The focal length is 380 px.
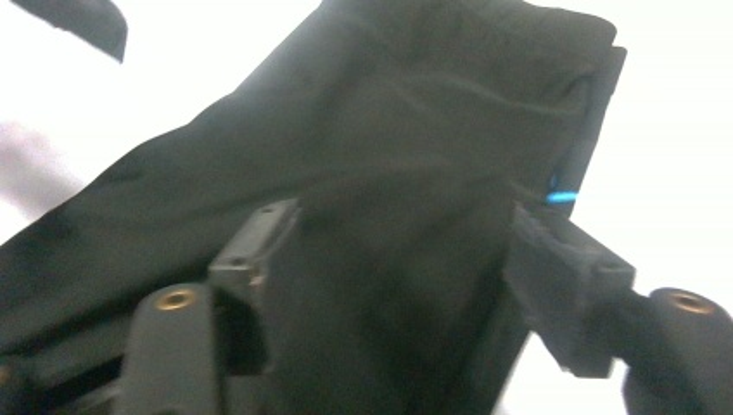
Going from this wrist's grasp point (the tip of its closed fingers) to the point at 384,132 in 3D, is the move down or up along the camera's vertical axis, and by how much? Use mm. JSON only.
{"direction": "up", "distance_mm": 45}

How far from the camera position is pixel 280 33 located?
0.24m

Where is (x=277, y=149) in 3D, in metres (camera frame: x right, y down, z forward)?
(-0.045, -0.029, 0.191)

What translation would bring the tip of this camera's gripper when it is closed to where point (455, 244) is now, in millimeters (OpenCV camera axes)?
(30, 10, 50)

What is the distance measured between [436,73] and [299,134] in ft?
0.28

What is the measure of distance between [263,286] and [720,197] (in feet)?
0.69

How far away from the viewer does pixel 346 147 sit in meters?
0.19

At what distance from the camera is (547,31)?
21.8cm

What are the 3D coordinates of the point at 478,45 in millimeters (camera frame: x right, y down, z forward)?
(65, -94, 218)

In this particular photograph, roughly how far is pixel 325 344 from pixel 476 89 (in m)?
0.15

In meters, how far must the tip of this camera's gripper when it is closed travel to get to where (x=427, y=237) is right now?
0.06

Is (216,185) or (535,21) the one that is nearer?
(216,185)

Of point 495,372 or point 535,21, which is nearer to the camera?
point 495,372

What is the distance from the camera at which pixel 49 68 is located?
0.750 ft

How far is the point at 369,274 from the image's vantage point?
157mm

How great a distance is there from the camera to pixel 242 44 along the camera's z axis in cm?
23.5

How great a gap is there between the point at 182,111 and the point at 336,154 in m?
0.09

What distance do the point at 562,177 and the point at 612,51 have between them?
0.09m

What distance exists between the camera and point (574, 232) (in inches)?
3.22

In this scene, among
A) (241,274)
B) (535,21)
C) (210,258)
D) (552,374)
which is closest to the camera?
(241,274)

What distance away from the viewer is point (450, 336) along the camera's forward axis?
0.476 ft

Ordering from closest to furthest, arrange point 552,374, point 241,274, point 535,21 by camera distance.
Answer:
point 241,274 < point 552,374 < point 535,21

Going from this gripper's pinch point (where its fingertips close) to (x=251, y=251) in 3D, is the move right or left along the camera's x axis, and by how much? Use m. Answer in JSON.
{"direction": "left", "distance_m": 0.031}

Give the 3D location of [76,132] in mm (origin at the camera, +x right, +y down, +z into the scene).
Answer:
(-157, -41, 203)

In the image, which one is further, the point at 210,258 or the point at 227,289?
the point at 210,258

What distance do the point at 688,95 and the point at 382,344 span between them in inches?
8.56

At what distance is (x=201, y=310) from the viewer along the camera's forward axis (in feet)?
0.20
